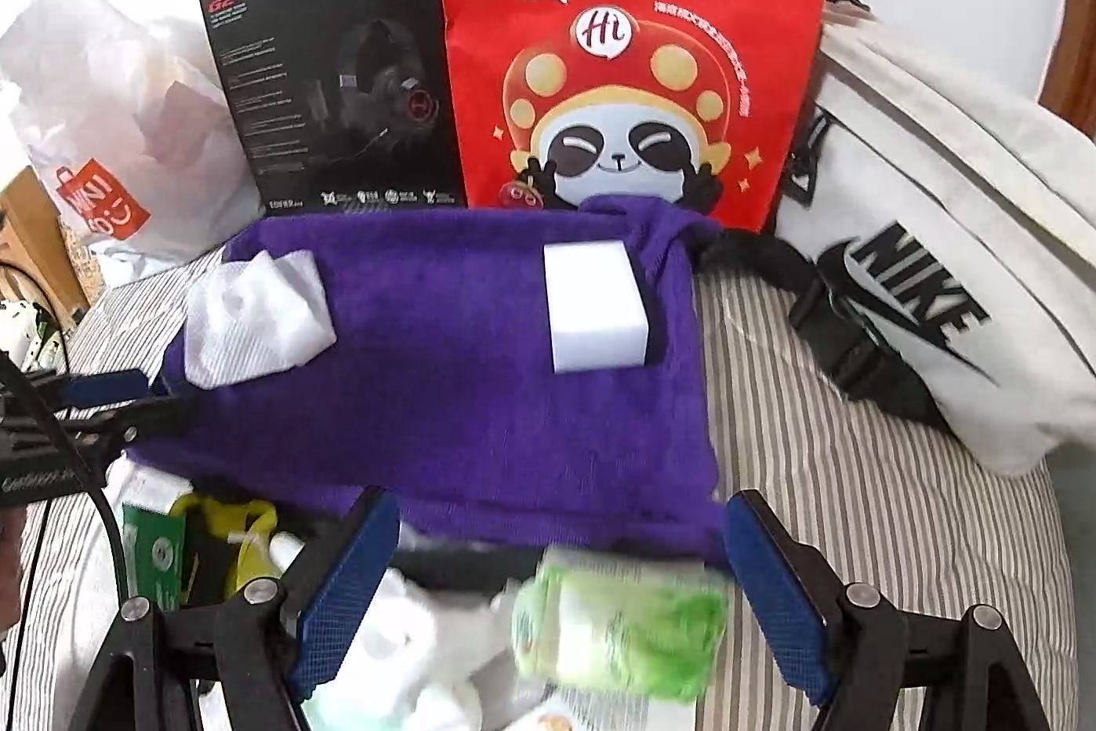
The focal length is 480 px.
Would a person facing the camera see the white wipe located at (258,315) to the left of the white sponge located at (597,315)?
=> no
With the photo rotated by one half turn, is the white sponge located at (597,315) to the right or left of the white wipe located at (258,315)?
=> left
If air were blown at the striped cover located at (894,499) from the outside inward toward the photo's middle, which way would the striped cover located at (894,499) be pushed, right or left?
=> left
